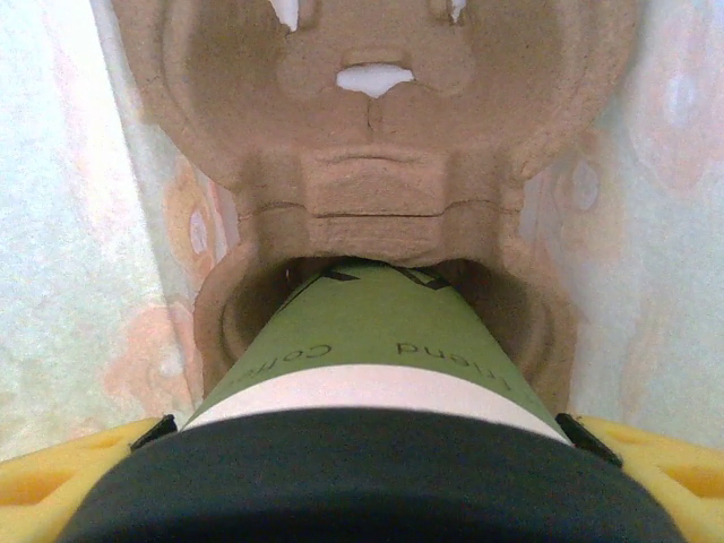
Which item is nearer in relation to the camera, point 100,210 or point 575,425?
point 575,425

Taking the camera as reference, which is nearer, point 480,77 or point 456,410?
point 456,410

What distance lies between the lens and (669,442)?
0.075m

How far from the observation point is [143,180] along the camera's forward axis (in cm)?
15.0

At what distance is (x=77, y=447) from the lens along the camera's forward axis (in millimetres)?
76

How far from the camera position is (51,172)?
150 millimetres

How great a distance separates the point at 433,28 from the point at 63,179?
130mm

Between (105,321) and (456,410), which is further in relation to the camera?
(105,321)

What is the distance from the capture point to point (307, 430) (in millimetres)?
58

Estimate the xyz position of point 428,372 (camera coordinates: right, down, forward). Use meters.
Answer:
(0.012, 0.016, 0.072)

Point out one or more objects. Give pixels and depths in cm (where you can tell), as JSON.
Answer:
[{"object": "green paper cup", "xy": [373, 328], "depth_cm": 8.9}, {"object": "brown pulp cup carrier", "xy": [373, 136]}, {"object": "black lid", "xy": [362, 487], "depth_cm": 5.1}]

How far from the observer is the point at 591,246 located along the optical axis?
0.502 ft

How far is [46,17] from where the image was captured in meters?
0.130

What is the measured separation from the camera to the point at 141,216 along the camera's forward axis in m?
0.155

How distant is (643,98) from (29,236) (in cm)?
21.1

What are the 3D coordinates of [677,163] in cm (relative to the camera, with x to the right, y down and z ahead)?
(10.2, -3.5, 14.0)

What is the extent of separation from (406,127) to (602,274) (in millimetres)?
88
